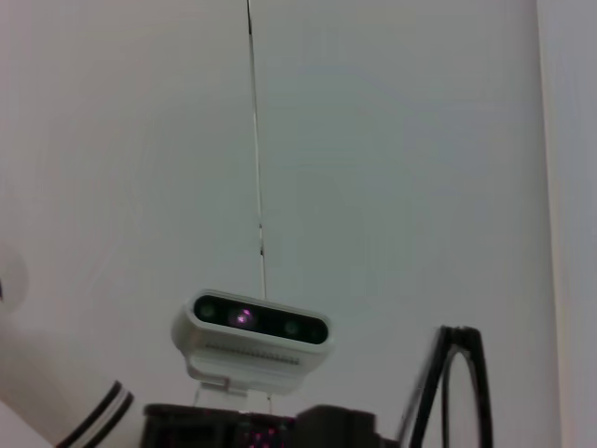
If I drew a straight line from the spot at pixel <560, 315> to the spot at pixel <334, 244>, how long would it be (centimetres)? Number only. 29.9
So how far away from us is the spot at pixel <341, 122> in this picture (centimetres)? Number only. 74.5
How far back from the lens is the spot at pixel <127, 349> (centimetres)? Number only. 70.4
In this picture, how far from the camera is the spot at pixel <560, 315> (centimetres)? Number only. 72.4
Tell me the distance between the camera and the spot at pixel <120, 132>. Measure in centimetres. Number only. 71.6
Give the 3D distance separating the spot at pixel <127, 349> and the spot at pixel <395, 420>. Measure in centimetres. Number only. 35.0
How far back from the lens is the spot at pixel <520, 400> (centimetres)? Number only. 74.8
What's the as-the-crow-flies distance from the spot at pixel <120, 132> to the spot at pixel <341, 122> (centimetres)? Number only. 28.3
